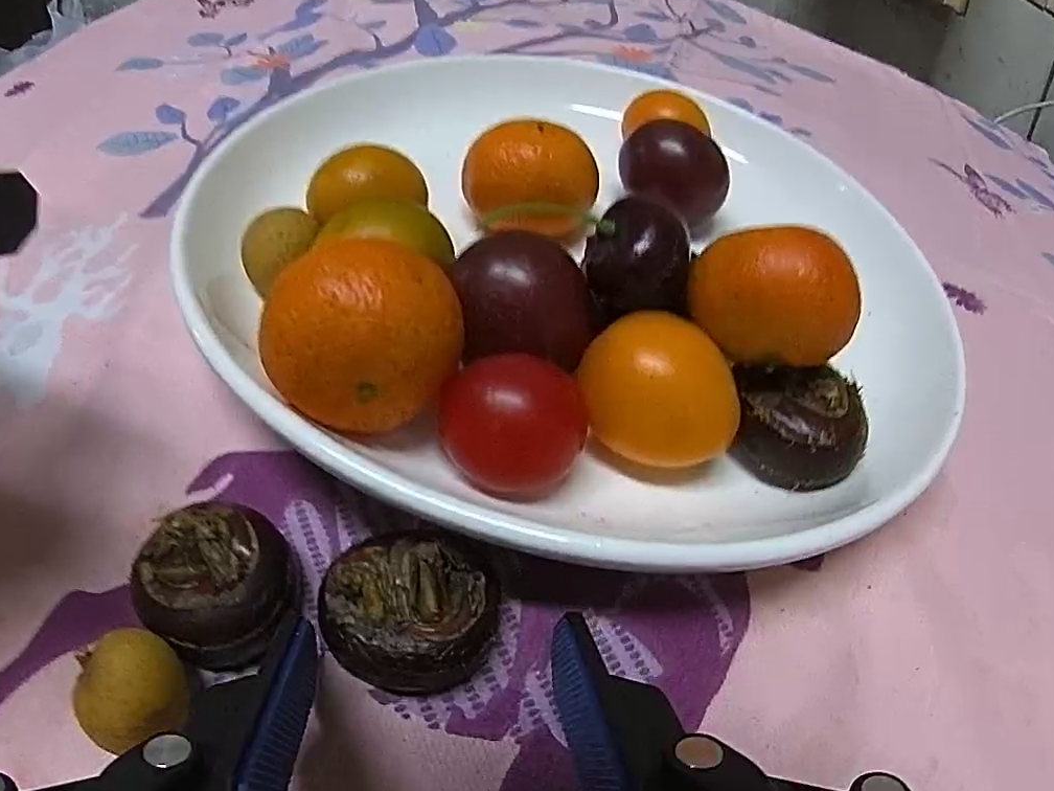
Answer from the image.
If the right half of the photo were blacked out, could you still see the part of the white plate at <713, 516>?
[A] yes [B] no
[B]
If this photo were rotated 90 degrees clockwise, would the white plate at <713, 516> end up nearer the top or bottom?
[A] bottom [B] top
[A]
